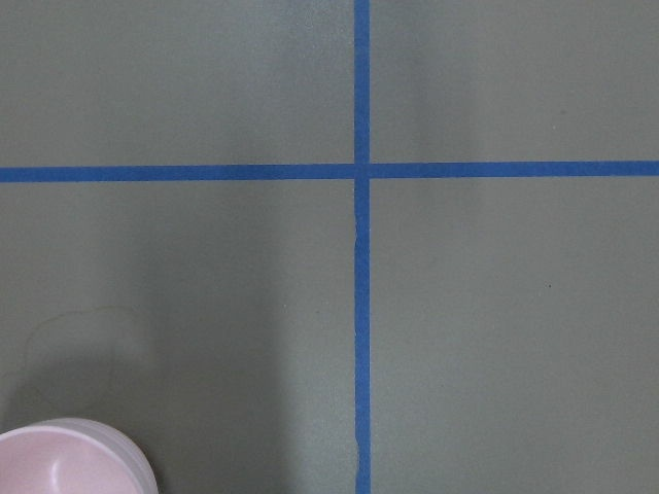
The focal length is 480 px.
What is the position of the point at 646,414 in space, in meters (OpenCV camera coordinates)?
(0.219, 0.117, 0.327)

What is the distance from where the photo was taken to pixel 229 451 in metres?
0.33

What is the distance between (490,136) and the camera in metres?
0.32

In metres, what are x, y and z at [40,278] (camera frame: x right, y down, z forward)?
(-0.195, 0.022, 0.320)

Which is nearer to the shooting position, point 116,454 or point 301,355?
point 116,454

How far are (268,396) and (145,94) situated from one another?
0.720 ft

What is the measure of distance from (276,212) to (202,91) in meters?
0.09

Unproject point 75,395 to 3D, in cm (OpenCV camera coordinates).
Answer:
(-17.4, 10.3, 32.4)

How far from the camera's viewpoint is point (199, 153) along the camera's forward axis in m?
0.32

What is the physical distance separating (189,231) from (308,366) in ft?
0.40

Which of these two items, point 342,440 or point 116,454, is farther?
point 342,440

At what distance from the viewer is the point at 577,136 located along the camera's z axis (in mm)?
319

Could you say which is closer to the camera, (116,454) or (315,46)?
(116,454)

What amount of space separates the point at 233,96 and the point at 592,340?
0.967 feet

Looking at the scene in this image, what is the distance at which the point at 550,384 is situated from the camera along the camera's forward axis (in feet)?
1.07

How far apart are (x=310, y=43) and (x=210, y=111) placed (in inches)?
3.16

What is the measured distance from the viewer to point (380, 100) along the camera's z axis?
12.49 inches

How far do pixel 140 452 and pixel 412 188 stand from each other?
0.824 feet

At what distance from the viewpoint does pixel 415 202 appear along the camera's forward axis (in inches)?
12.61

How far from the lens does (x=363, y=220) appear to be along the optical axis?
321mm

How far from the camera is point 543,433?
1.074 feet
